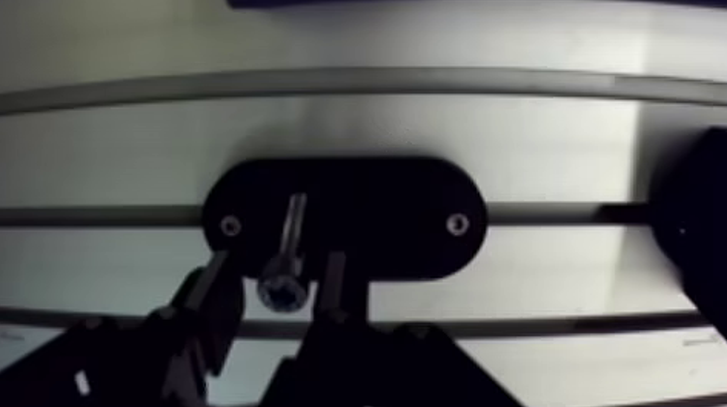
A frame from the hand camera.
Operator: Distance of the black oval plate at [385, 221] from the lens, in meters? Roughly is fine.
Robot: approx. 0.21 m
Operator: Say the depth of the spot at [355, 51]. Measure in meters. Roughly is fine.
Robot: approx. 0.20 m
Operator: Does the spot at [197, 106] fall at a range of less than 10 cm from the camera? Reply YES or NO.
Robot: NO
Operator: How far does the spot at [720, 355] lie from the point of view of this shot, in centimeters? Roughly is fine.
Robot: approx. 24 cm
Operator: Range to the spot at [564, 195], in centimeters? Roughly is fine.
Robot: approx. 21 cm
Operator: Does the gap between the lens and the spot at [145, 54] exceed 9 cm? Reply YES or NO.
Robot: YES
